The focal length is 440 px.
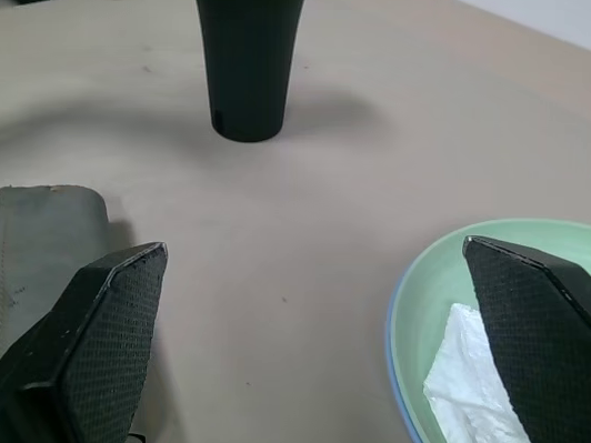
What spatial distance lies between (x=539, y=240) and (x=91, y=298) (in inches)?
9.91

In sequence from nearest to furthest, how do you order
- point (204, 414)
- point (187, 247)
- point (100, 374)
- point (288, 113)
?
point (100, 374) < point (204, 414) < point (187, 247) < point (288, 113)

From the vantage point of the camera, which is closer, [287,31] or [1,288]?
[1,288]

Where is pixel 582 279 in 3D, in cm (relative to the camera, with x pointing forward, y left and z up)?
(7.4, -4.8, -1.0)

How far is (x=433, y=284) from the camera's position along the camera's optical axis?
0.218m

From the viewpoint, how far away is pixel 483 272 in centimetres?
9.7

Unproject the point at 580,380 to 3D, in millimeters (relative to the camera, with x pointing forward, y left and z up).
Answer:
(66, -42, -24)

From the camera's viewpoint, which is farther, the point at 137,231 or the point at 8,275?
the point at 137,231

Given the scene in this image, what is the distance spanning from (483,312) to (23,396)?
0.288 ft

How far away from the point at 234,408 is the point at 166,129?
232mm

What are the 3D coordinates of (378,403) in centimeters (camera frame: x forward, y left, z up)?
(19.1, -3.6, -8.0)

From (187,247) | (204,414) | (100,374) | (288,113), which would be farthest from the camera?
(288,113)

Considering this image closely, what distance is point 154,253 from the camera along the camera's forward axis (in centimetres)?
9.6

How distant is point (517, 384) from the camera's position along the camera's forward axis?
0.266 ft

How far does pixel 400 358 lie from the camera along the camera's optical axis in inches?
7.17

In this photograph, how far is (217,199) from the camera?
28.6 cm

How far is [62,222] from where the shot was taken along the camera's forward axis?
216 millimetres

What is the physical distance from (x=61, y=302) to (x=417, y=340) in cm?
16.8

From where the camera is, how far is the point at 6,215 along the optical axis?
214mm

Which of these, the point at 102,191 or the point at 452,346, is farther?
the point at 102,191

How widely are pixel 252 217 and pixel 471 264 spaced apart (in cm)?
18.6

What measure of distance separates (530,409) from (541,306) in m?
0.019

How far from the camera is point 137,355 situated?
0.082 metres
